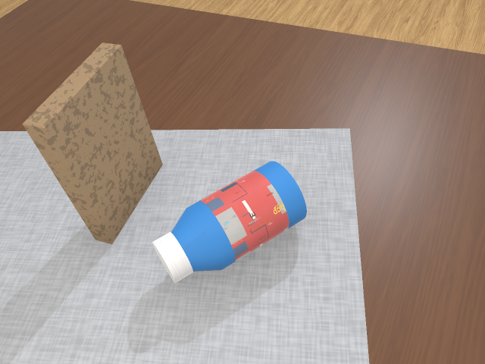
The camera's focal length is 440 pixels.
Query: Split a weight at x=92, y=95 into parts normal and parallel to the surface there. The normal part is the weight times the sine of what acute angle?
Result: 0°
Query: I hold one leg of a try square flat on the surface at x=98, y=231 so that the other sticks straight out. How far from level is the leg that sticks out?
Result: 0°
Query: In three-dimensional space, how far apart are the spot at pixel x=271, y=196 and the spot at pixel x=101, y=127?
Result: 11.9 cm
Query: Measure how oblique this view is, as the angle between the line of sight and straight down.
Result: 42°
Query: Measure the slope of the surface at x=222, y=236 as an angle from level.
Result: 46°
